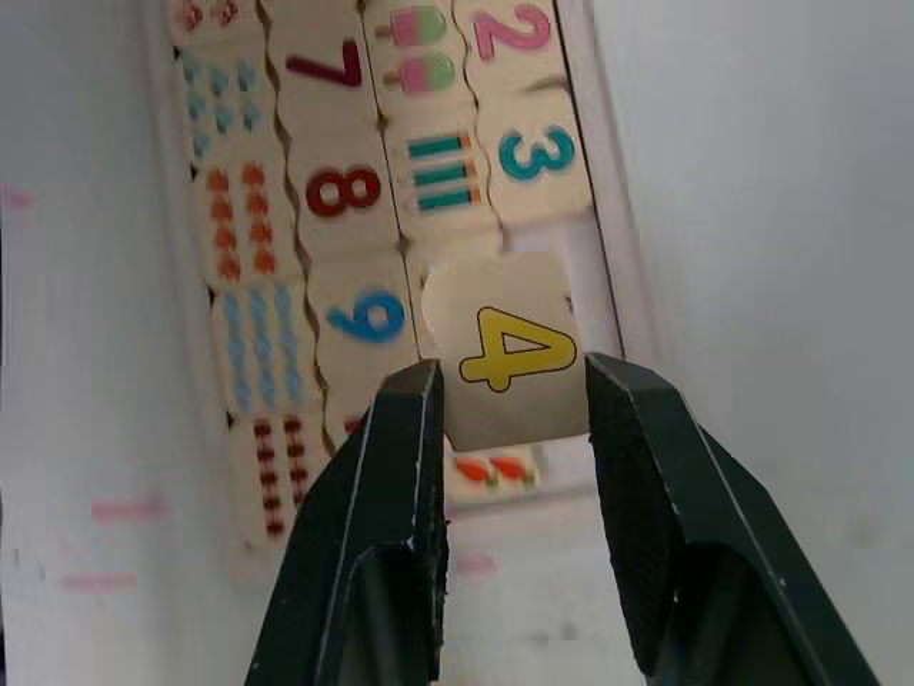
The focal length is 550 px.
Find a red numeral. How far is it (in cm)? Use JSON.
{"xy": [360, 196], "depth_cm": 15.7}
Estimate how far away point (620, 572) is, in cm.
8.3
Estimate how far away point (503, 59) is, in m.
0.16
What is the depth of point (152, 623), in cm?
16.0
